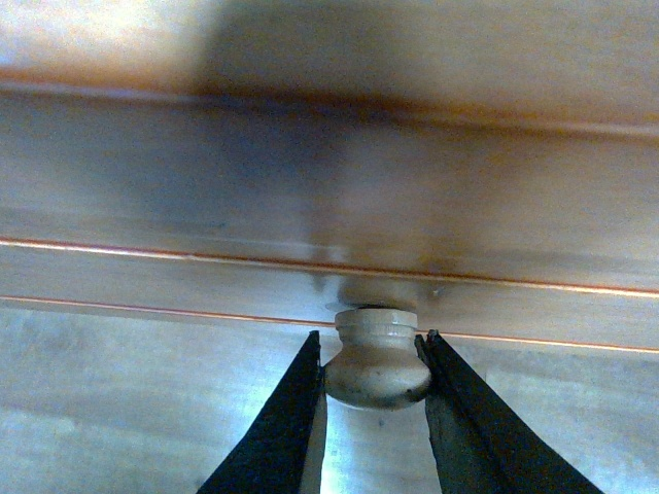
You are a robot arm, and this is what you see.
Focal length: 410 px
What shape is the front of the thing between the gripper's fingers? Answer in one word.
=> Round
depth check: the drawer knob near (378,360) beyond the spot at pixel (621,433)? True or false?
=> false
What's the range from the camera to the spot at pixel (192,240)? In centimeters, please. Reply in plain English.
=> The distance from the camera to the spot at pixel (192,240) comes out to 7.0 centimeters.
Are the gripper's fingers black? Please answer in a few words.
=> Yes, they are black.
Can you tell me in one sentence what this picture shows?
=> Two black gripper fingers are closing around a pale, rounded knob on a smooth surface crossed by thin brownish lines.
Which one is closer to the lens, the spot at pixel (178,378) or the spot at pixel (39,129), in this image? Reply in plain English.
=> In the comparison between the spot at pixel (178,378) and the spot at pixel (39,129), the closer to the camera is the spot at pixel (39,129).
Depth of the spot at pixel (372,353) from the viewer? In centimeters, please. Reply in plain English.
=> Measured from the camera, the spot at pixel (372,353) is 8.4 centimeters away.
